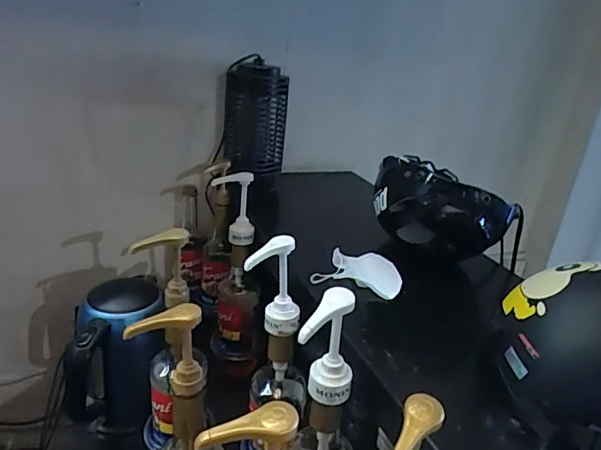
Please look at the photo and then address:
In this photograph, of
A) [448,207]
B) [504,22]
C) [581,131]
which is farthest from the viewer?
[581,131]

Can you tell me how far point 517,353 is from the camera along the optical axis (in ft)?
1.547

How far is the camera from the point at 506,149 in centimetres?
153.4

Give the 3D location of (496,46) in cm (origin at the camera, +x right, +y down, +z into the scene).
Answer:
(54.3, -49.7, 131.9)

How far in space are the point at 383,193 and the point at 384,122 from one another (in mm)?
705

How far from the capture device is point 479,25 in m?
1.269

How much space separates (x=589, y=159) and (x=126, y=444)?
1.500 metres

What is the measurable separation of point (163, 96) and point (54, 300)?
0.507m

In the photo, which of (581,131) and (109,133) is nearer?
(109,133)

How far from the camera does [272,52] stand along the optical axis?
104.4 centimetres

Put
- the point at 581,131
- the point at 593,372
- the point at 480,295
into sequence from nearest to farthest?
the point at 593,372, the point at 480,295, the point at 581,131

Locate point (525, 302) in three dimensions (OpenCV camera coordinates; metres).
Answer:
(0.232, 0.080, 0.491)

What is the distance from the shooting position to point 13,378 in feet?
3.532

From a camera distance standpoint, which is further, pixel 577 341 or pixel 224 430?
pixel 577 341

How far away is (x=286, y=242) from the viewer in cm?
56.6

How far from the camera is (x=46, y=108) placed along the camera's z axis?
108.9cm

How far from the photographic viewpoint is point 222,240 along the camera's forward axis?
100.1 cm

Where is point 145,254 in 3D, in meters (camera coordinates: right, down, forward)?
(-0.345, 0.065, 1.057)

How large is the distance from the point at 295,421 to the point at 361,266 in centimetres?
40.2

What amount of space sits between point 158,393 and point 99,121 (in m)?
0.681

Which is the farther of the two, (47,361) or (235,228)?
(47,361)

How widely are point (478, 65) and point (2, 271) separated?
1314 mm

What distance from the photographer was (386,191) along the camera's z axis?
707mm
